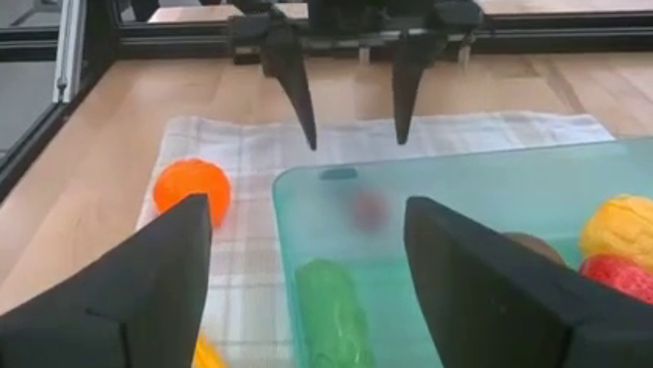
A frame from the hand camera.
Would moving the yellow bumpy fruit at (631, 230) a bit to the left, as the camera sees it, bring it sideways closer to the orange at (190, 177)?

Yes

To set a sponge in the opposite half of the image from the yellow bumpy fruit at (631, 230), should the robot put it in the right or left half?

Left

